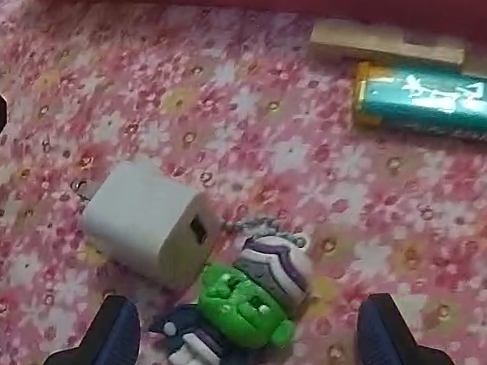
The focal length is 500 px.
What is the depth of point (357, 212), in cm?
14.5
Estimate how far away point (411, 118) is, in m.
0.150
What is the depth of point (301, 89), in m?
0.173
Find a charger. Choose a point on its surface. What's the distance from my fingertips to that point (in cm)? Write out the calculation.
Where the fingertips would meet: pixel (255, 316), depth ~ 12.9 cm
Charger: pixel (152, 223), depth ~ 12.9 cm
Forward = object depth - fingertip depth = 12.9 - 12.9 = 0.0 cm
Right of the fingertips ~ -2.7 cm
Down from the fingertips ~ -2.5 cm
Distance = sqrt(forward**2 + right**2 + down**2) = sqrt(0.0**2 + (-2.7)**2 + (-2.5)**2) = 3.7 cm
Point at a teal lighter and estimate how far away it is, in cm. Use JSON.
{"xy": [414, 98], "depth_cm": 15.0}
